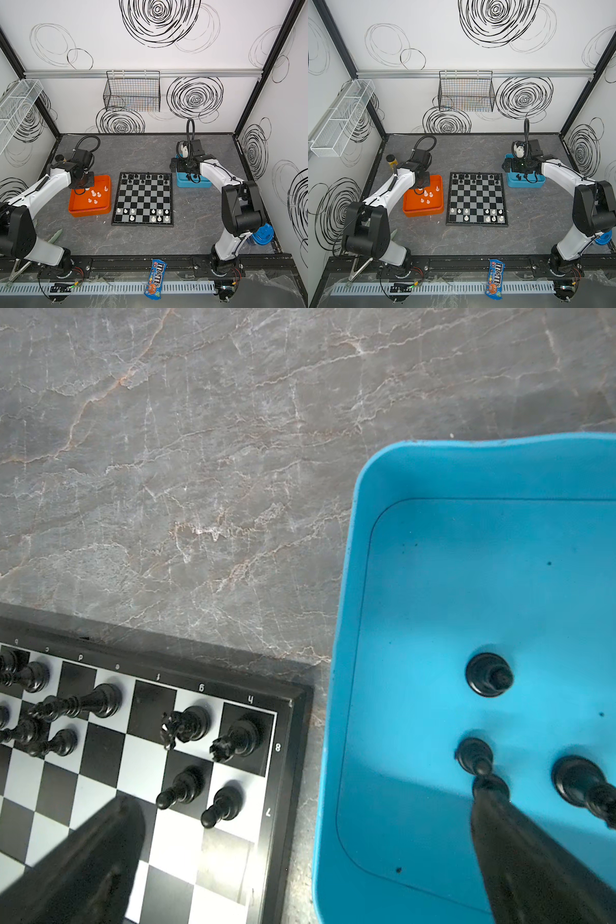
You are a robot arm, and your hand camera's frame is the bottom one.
move to the blue tray at (571, 467) in tool frame - Right: 10.7 centimeters / up: 7.5 centimeters / forward: 8.3 centimeters
the black pawn at (473, 757) offset from gripper (L/R) - Right: 7.9 centimeters
forward gap from fingertips along the approach axis to the black pawn at (473, 757) - 5.2 centimeters
